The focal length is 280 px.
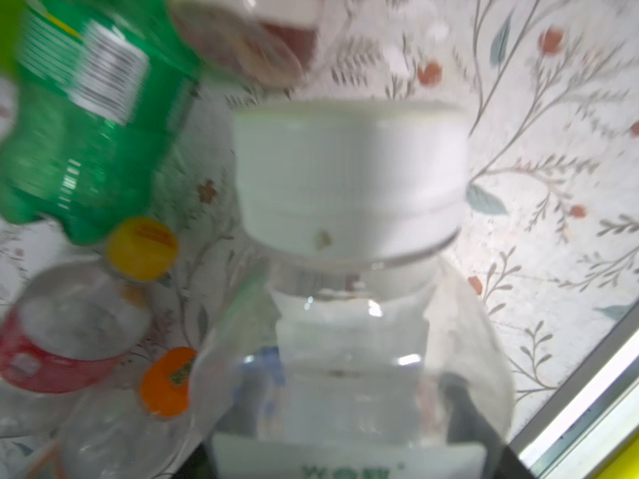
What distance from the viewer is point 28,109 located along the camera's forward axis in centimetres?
13.3

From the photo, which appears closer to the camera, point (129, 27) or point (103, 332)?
point (129, 27)

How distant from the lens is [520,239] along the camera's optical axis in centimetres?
13.9

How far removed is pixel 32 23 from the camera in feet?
0.40

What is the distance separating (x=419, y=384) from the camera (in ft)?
0.22

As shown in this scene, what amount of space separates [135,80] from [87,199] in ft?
0.20

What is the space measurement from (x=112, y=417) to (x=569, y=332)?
0.25 metres

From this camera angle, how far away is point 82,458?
0.17 meters

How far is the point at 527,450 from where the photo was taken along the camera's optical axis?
15.5 centimetres

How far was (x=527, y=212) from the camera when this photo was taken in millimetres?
136

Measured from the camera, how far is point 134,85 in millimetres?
131

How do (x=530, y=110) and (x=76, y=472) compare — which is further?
(x=76, y=472)

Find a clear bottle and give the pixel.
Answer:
(352, 333)

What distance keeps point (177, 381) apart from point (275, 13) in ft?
0.56

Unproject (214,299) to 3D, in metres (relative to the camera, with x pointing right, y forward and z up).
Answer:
(-0.068, 0.195, -0.037)

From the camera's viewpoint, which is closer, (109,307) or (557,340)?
(557,340)

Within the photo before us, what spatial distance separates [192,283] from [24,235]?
0.14m

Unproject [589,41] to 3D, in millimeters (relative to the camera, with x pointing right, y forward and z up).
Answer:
(129, 119, 88)
